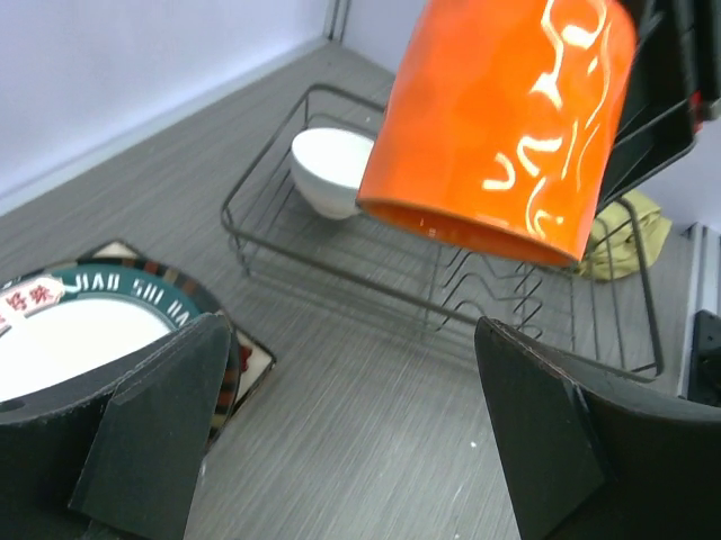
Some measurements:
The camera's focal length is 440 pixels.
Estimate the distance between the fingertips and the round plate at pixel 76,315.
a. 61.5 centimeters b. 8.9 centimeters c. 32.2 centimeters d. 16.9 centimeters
c
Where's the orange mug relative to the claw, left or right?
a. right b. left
a
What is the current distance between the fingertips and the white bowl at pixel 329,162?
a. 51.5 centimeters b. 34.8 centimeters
b
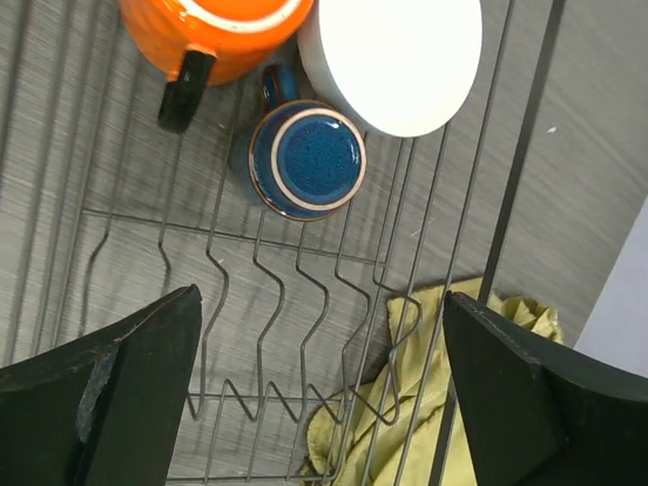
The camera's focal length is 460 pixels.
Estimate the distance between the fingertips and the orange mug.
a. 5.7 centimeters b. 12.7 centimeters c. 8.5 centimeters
b
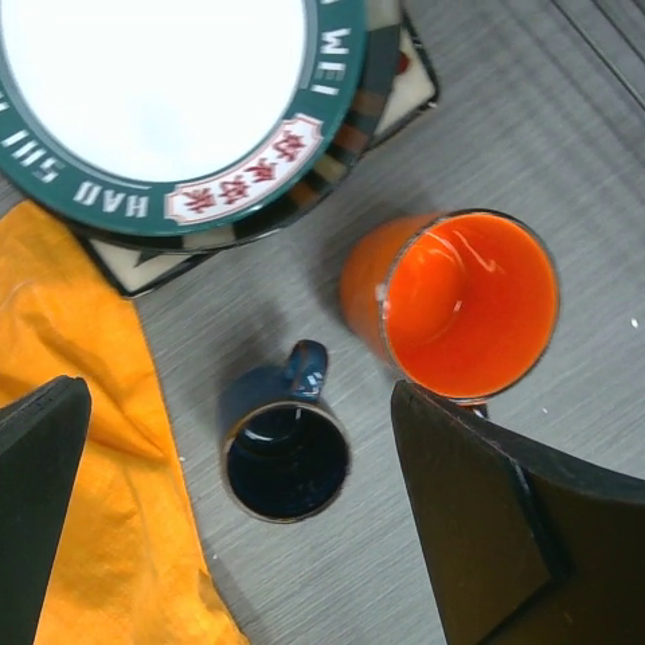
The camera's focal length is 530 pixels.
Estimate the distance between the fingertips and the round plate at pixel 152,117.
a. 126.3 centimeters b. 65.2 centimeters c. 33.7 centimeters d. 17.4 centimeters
d
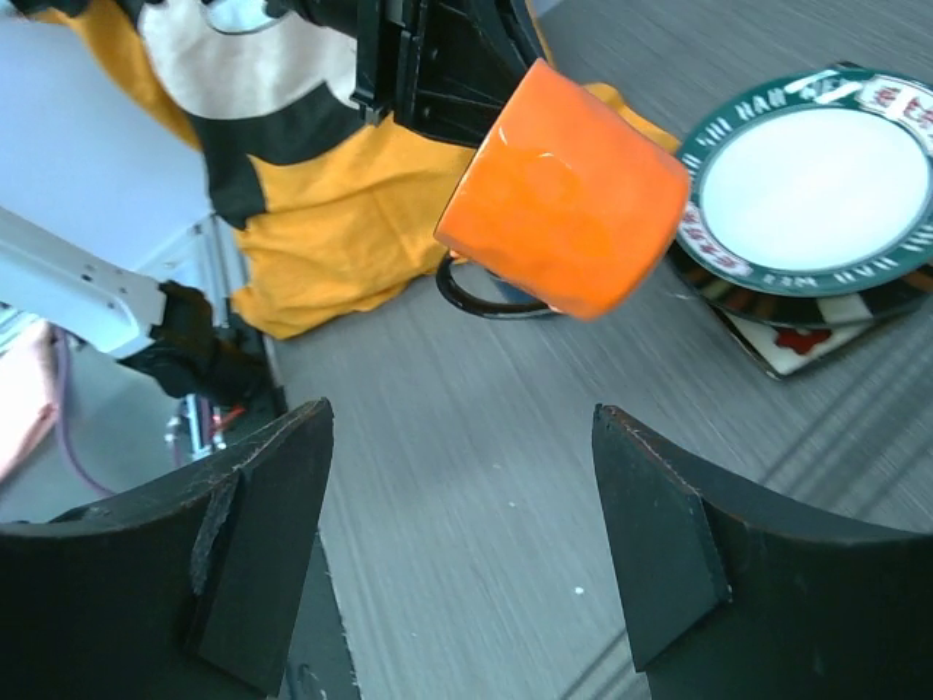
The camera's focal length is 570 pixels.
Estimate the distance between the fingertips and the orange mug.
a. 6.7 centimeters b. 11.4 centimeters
b
